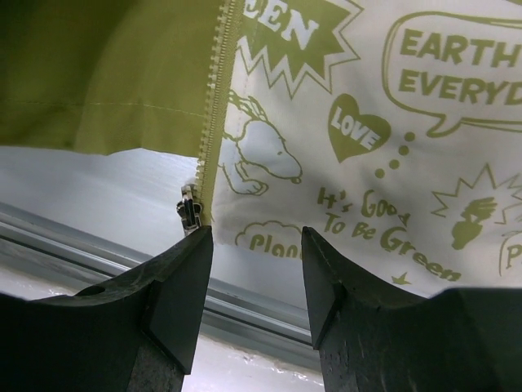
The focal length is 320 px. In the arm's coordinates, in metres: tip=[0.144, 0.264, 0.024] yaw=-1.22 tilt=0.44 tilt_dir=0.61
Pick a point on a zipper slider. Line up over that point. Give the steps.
Zipper slider: pixel (188, 211)
Spot straight below the gripper: (258, 224)
Error right in the picture ≈ -0.035 m
Error up in the picture ≈ 0.006 m
Picture right, in the arm's axes = (cos(yaw), sin(yaw)) = (cos(-1.22), sin(-1.22)) = (0.344, -0.939)
Picture up, in the arm's axes = (-sin(yaw), cos(yaw)) = (0.939, 0.344)
Move = error right × picture right + error up × picture up = -0.035 × (0.344, -0.939) + 0.006 × (0.939, 0.344) = (-0.006, 0.035) m
New position = tip + move = (0.144, 0.264) + (-0.006, 0.035) = (0.138, 0.299) m
Distance to move = √((-0.006)² + 0.035²) = 0.036 m
Already lined up (within 0.02 m)? 0.036 ≥ 0.02, so no
